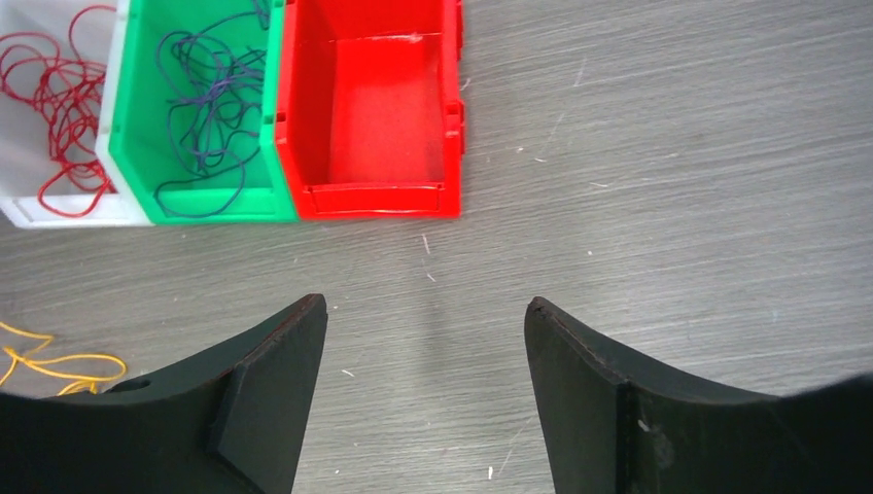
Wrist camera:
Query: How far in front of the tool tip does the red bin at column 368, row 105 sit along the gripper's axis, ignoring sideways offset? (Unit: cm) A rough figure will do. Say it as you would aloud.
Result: Twenty-five centimetres.
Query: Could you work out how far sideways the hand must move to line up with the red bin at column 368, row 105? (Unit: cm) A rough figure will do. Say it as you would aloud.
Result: Left five centimetres.
